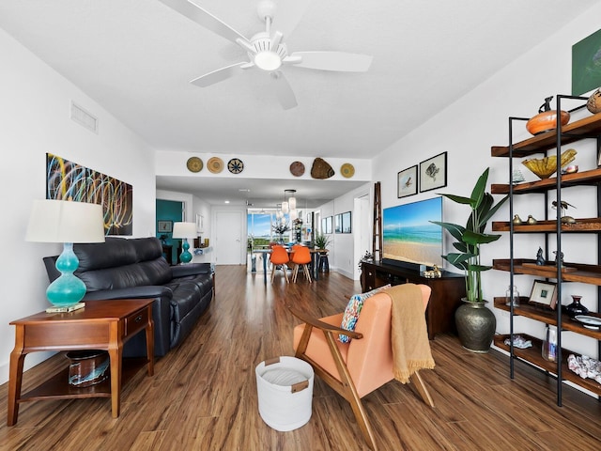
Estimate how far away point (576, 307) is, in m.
1.812
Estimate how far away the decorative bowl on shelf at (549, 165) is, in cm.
190.5
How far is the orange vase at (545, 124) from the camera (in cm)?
184.5
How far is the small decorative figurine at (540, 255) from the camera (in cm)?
198.7
